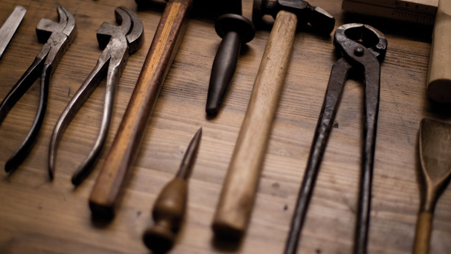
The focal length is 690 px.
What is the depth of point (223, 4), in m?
0.796
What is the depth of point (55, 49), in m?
0.741
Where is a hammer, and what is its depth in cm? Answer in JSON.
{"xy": [262, 108], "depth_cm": 67.7}
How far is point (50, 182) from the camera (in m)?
0.659
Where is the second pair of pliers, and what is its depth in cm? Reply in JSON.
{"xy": [115, 66], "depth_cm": 72.4}
